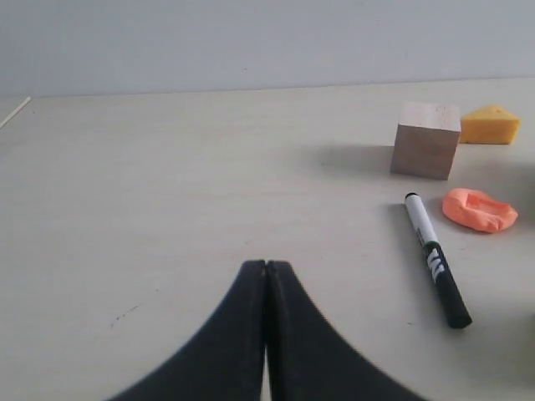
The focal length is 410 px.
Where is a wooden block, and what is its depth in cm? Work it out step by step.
Position in the image: (428, 134)
Endpoints: (421, 176), (432, 105)
Size in pixels = √((432 − 421)² + (176 − 105)²) = 72 px
Real size ≈ 8.0 cm
Depth = focal length × real size ÷ size in pixels = 410 × 8.0 ÷ 72 = 45.6 cm
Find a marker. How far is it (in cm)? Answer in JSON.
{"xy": [457, 317], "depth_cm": 29.5}
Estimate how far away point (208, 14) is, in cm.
59.8
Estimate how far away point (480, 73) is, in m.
0.67
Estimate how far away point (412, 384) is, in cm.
26.9
